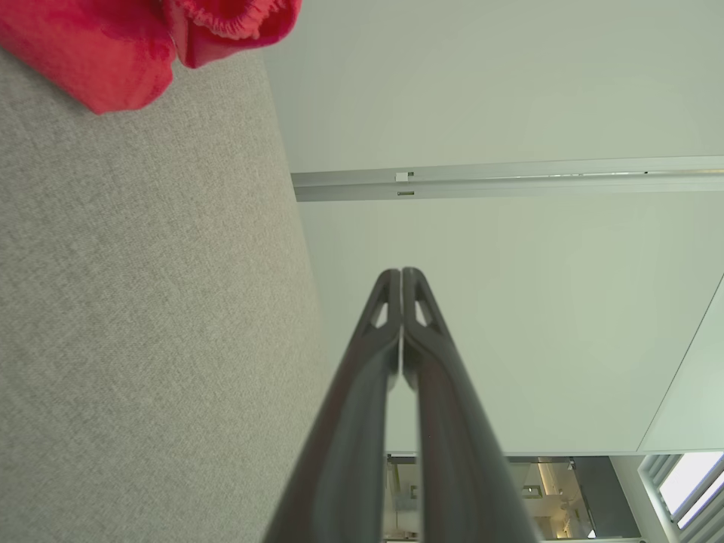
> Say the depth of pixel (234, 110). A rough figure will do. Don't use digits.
Twenty-eight centimetres
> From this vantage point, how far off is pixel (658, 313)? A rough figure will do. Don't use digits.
Eighty-one centimetres
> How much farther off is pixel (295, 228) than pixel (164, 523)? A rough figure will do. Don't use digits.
Twenty-two centimetres
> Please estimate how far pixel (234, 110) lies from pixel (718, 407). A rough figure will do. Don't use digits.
One hundred thirty-nine centimetres
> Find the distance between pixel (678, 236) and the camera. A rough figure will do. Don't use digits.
Sixty-nine centimetres
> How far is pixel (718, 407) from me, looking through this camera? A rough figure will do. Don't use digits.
Ninety-four centimetres
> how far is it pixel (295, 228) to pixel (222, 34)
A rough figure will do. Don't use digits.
Twenty-nine centimetres
